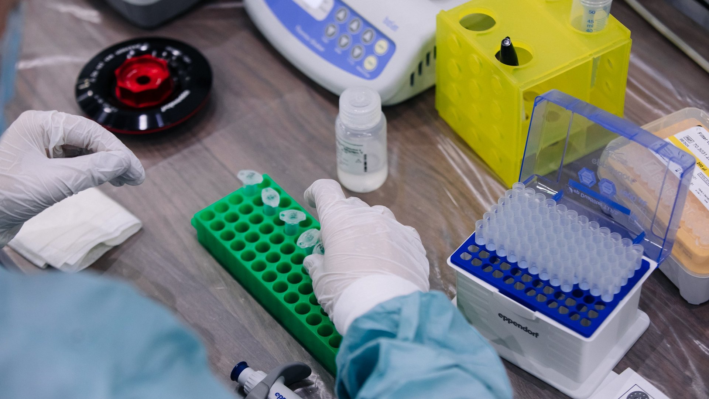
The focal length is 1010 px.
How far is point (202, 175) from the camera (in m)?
0.825
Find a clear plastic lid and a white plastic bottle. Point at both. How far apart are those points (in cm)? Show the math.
Clear plastic lid: at (608, 171), depth ≈ 72.0 cm
White plastic bottle: at (361, 140), depth ≈ 76.5 cm
Gap in the image plane ≈ 17.7 cm
Depth gap = 76.5 - 72.0 = 4.5 cm
Distance = √(gap in the image plane² + depth gap²) = √(17.7² + 4.5²) = 18.3 cm
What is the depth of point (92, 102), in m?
0.848
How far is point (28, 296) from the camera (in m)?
0.537
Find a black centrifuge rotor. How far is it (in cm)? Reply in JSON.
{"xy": [144, 84], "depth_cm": 85.2}
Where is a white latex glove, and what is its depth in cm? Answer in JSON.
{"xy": [362, 255], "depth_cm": 67.4}
